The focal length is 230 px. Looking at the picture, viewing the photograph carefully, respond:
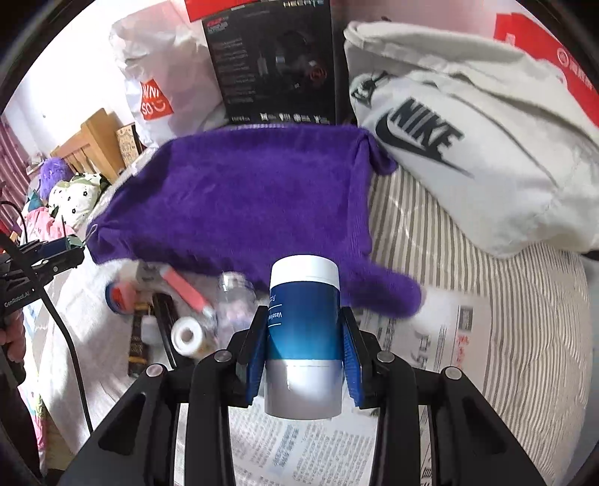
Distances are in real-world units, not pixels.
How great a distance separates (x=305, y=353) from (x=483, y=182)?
0.646 feet

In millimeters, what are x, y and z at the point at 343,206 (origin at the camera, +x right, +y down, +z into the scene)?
(40, -49, 230)

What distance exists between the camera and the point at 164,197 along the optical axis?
27.9 cm

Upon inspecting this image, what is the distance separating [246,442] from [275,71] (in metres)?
0.443

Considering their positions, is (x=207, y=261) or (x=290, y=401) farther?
(x=207, y=261)

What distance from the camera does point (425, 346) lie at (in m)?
0.149

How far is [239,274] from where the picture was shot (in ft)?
0.569

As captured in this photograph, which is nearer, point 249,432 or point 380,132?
point 249,432

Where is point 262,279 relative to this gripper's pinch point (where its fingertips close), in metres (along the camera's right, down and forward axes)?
(-0.034, -0.017, 0.049)

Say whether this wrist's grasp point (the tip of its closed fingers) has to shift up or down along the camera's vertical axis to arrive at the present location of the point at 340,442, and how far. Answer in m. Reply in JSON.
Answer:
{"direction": "down", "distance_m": 0.096}

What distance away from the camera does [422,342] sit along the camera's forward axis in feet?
0.495

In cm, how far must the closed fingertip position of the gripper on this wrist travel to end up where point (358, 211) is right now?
10.4

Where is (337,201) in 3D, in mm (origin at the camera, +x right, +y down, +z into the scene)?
(34, -56, 235)

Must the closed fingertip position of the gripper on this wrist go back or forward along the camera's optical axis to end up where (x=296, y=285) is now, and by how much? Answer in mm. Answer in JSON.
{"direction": "back", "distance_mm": 30}

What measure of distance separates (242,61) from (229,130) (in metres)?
0.128

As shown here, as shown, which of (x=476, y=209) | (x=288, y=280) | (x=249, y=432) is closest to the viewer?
(x=288, y=280)

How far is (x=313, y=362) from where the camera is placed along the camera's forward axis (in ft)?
0.264

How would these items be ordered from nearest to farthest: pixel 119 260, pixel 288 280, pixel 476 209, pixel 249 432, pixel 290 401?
1. pixel 290 401
2. pixel 288 280
3. pixel 249 432
4. pixel 476 209
5. pixel 119 260

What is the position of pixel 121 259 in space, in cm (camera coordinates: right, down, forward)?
(-24.3, 0.7, 23.4)

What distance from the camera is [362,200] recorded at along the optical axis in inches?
7.62

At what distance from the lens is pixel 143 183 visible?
10.89 inches

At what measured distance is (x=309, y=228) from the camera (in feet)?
0.720

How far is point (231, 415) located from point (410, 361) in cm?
14.2

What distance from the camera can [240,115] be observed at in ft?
1.175

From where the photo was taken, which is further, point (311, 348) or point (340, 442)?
point (340, 442)

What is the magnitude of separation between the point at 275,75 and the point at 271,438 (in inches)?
17.19
